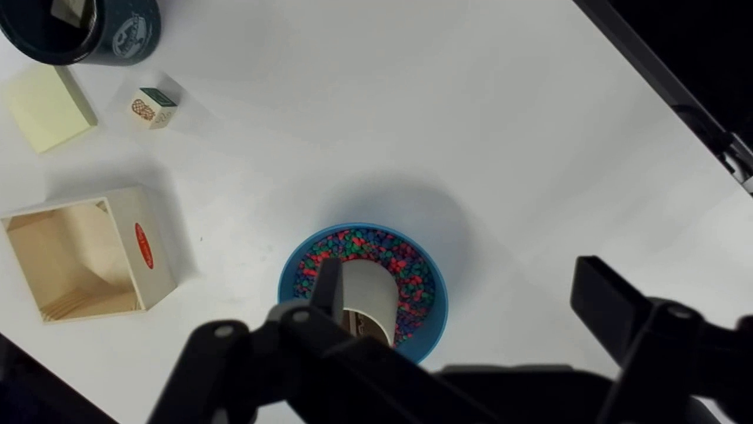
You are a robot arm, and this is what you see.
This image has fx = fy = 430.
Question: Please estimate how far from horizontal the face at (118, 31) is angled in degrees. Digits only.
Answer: 89

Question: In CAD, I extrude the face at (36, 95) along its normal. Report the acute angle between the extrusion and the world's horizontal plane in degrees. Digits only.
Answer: 88

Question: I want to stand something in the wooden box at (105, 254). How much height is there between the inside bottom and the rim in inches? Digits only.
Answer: 2.3

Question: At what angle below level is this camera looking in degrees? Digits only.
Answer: 72

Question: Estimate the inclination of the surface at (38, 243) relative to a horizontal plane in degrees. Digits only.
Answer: 87

